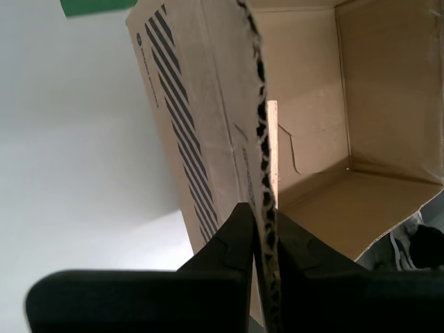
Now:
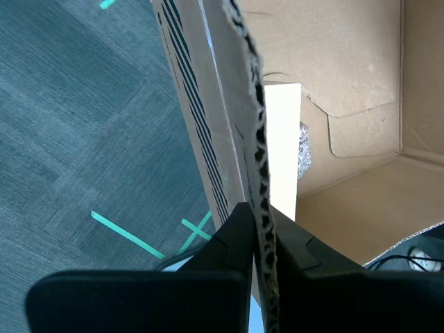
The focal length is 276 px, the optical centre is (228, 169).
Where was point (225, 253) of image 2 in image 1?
on the gripper
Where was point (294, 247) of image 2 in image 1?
on the gripper
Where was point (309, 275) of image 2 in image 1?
on the gripper
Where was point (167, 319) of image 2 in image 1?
on the gripper
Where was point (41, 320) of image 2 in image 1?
on the gripper
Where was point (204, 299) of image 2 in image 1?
on the gripper
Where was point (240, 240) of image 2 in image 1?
on the gripper
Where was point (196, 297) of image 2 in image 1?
on the gripper
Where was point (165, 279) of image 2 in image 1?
on the gripper
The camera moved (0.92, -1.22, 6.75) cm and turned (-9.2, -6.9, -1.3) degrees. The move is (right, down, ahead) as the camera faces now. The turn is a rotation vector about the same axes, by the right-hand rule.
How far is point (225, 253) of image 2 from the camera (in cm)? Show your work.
Match in image 1: it moves with the camera, so can't triangulate
Estimated depth ≈ 6.4 cm
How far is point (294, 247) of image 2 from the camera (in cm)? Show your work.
Match in image 1: it moves with the camera, so can't triangulate
Estimated depth ≈ 6.8 cm
